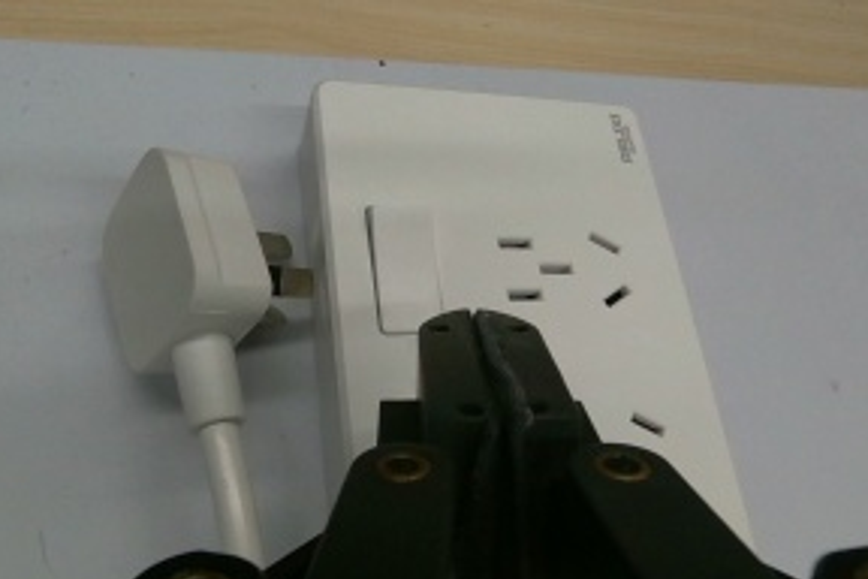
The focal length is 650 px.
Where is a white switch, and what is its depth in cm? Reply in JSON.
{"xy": [399, 224], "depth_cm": 14.2}
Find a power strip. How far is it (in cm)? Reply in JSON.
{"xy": [483, 194], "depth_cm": 15.1}
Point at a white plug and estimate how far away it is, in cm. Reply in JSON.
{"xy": [185, 269], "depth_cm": 11.5}
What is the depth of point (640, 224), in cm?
16.0
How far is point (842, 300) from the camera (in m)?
0.21
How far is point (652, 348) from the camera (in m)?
0.15
